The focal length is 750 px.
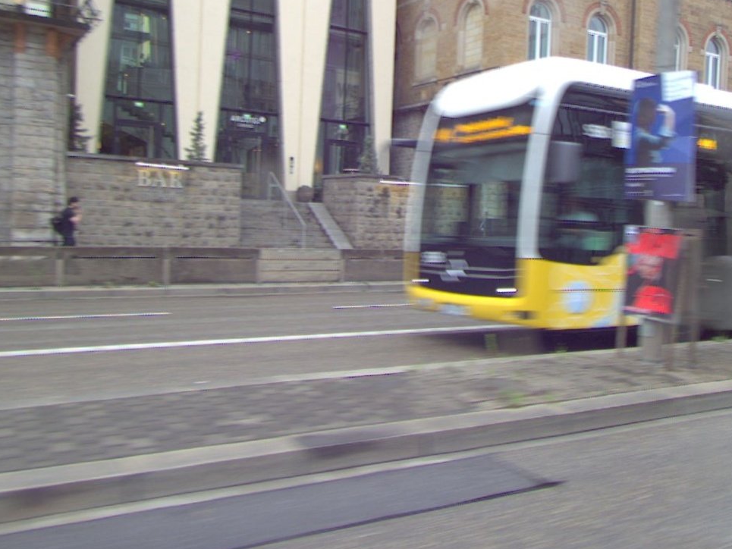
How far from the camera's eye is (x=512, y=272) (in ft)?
30.9

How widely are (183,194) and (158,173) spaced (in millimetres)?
866

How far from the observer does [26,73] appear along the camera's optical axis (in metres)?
17.8

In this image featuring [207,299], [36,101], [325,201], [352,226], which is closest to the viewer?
[207,299]

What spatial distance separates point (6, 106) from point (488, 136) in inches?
508

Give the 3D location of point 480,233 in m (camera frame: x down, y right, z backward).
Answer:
(-0.56, 1.65, -10.71)

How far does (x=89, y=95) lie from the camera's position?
23411 mm

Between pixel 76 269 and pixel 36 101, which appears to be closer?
pixel 76 269

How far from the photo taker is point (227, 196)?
69.8 ft

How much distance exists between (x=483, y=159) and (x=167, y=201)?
40.3ft

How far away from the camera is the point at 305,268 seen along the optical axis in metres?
17.8

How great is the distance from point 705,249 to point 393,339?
14.1 feet

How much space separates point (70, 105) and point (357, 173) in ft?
27.6

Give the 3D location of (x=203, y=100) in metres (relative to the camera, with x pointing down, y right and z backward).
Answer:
(-5.68, -5.51, -25.21)

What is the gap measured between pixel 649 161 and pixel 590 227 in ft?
5.63

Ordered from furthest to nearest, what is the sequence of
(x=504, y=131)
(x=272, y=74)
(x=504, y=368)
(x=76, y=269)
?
(x=272, y=74) > (x=76, y=269) > (x=504, y=131) > (x=504, y=368)

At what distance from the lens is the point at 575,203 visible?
28.3ft

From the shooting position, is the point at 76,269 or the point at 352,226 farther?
the point at 352,226

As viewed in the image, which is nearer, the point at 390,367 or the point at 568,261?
the point at 390,367

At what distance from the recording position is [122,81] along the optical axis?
79.2 ft

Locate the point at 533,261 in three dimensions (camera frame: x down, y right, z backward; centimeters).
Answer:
(-16, 206, -916)

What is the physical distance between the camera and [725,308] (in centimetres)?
1025

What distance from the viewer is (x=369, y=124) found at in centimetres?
2855
